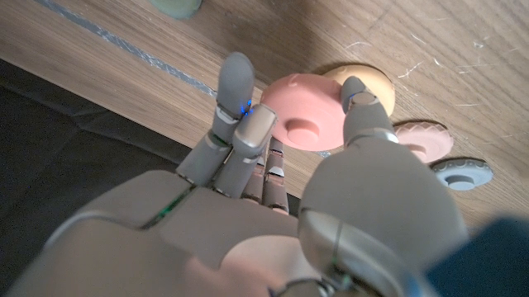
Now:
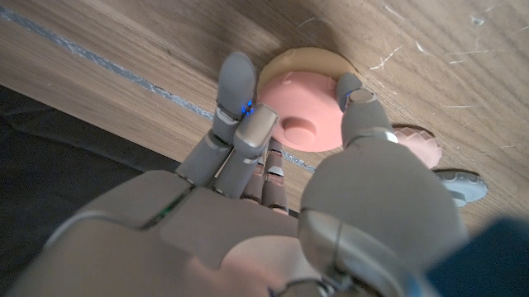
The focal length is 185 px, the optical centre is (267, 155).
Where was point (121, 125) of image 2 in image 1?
[167, 124]
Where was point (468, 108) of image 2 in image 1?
[474, 106]
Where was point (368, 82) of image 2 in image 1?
[395, 87]
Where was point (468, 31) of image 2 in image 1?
[472, 52]
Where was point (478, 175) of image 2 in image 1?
[484, 161]
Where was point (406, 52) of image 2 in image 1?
[426, 65]
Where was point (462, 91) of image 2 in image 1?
[469, 93]
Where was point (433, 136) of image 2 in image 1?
[446, 128]
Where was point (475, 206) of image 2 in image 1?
[483, 191]
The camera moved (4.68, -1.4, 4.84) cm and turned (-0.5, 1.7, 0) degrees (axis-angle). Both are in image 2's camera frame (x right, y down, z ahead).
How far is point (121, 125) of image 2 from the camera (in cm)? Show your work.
In image 1: (167, 124)
Lens distortion: small
Corrected for the turn = (167, 124) rotated by (0.5, -1.7, 0) degrees = (160, 122)
Disparity in x = 160 - 121 = 39 px
Pixels from centre = 160 - 267 = -107 px
Depth = (focal length * move right - pixels from centre * move ahead) / disparity = (185 * 4.68 - (-107) * 4.84) / 39 = (865.8 - (-517.88)) / 39 = 1383.68 / 39 = 35.5 cm
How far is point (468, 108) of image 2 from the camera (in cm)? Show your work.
In image 1: (474, 106)
Lens distortion: small
Corrected for the turn = (474, 106) rotated by (0.5, -1.7, 0) degrees = (462, 106)
Disparity in x = 462 - 468 = -6 px, too small to triangulate
Depth ≈ 13.8 cm
